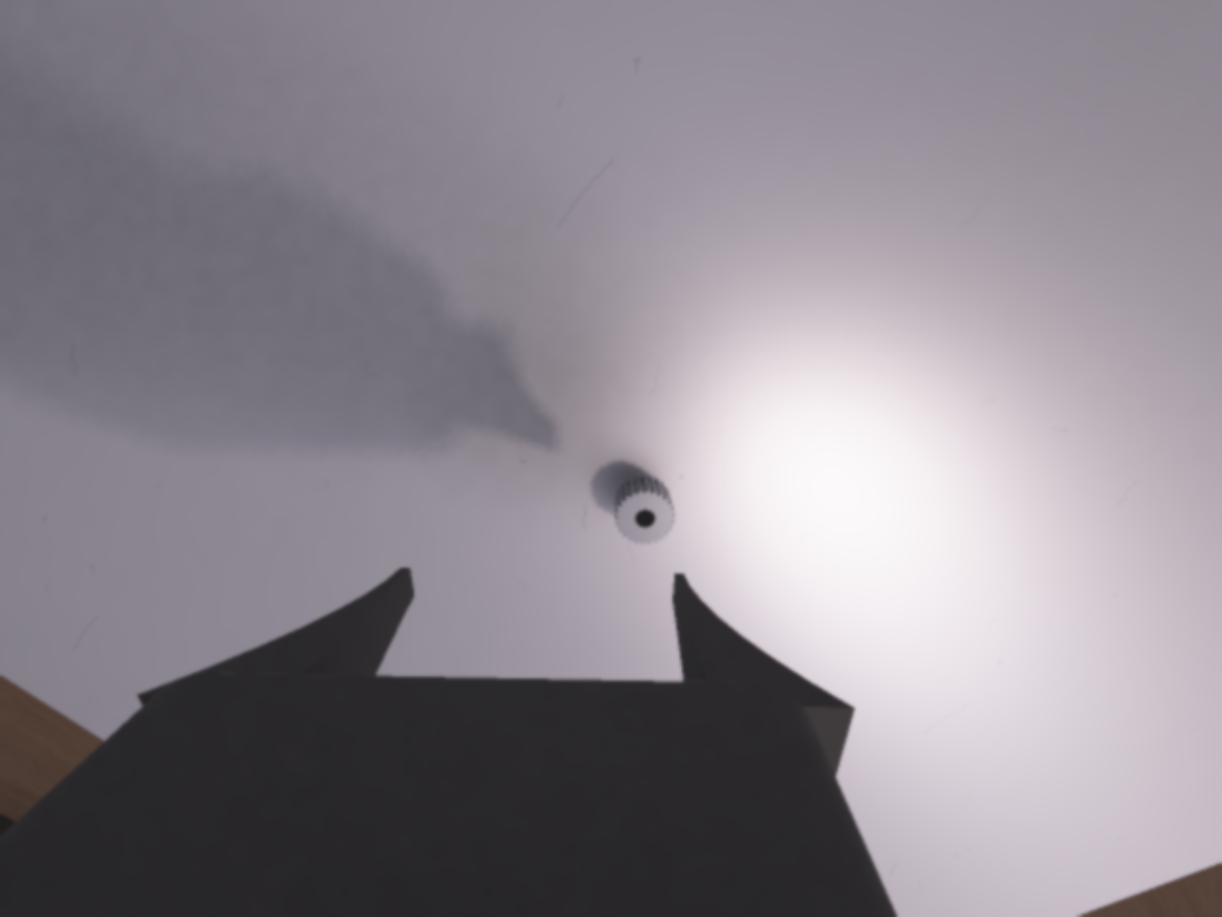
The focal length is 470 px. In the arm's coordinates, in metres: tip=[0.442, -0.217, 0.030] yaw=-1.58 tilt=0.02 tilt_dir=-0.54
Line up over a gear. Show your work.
Gear: at (646, 522)
Spot straight below the gripper: (562, 495)
Gap right in the image ≈ 0.032 m
Gap up in the image ≈ -0.006 m
Image right, in the arm's axes = (cos(yaw), sin(yaw)) = (cos(-1.58), sin(-1.58)) = (-0.009, -1.000)
Image up, in the arm's axes = (-sin(yaw), cos(yaw)) = (1.000, -0.009)
Move = gap right × image right + gap up × image up = 0.032 × (-0.009, -1.000) + (-0.006) × (1.000, -0.009) = (-0.006, -0.032) m
Goal = tip + move = (0.442, -0.217) + (-0.006, -0.032) = (0.436, -0.249) m
Distance to move = √((-0.006)² + (-0.032)²) = 0.033 m
Lined up before moving (within 0.02 m)? 0.033 ≥ 0.02, so no
